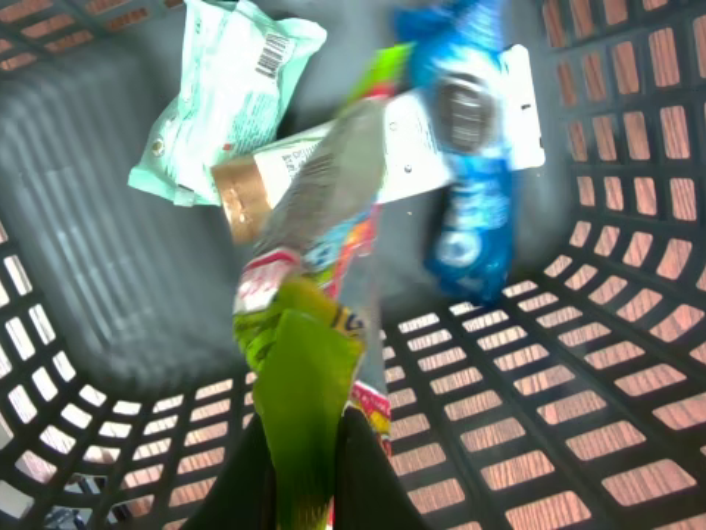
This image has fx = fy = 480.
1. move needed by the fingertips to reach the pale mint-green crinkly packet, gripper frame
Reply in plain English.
That's 2.9 centimetres to the left, 6.3 centimetres up and 22.1 centimetres forward.
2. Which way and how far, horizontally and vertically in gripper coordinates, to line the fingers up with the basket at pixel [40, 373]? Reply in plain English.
To center the basket at pixel [40, 373] on the tool axis, the gripper moves 16.2 centimetres to the left and 11.7 centimetres down.
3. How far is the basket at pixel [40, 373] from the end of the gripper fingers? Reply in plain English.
roughly 25.9 centimetres
